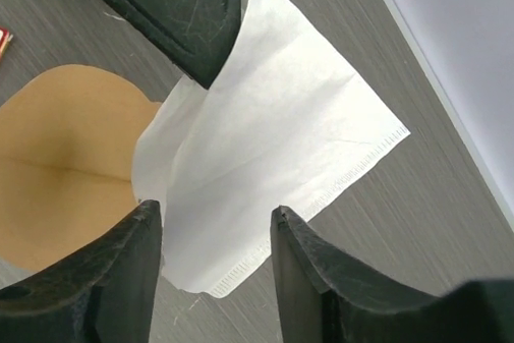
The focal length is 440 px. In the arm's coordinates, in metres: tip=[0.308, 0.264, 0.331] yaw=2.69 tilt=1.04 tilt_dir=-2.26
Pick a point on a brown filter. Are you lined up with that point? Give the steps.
Brown filter: at (52, 169)
Where the gripper would land if lowered vertically: (214, 212)
Offset right in the image ≈ -0.049 m
Offset up in the image ≈ 0.026 m
Image right, in the arm's axes = (cos(yaw), sin(yaw)) = (cos(2.69), sin(2.69)) = (-0.900, 0.436)
Image up, in the arm's axes = (-sin(yaw), cos(yaw)) = (-0.436, -0.900)
Move = offset right × image right + offset up × image up = -0.049 × (-0.900, 0.436) + 0.026 × (-0.436, -0.900) = (0.033, -0.045) m
New position = tip + move = (0.308, 0.264) + (0.033, -0.045) = (0.341, 0.219) m
Length of the move = √(0.033² + (-0.045)²) = 0.056 m
Lined up (within 0.02 m)? 0.056 ≥ 0.02, so no
